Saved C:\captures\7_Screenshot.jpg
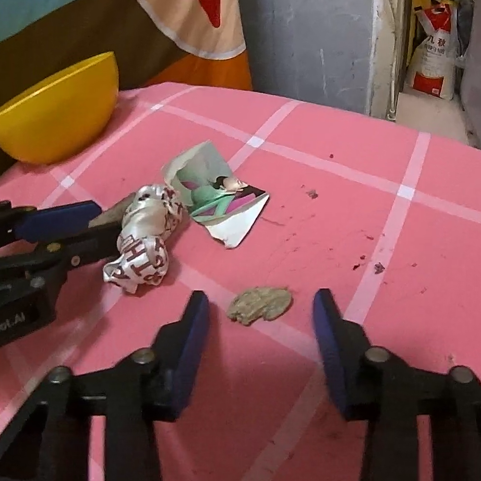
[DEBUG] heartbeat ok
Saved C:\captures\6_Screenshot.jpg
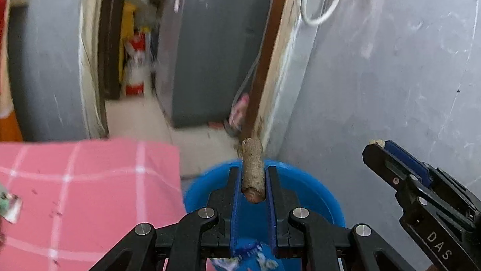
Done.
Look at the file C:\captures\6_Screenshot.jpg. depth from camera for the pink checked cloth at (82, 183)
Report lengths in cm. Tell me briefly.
Looks like 17.2 centimetres.
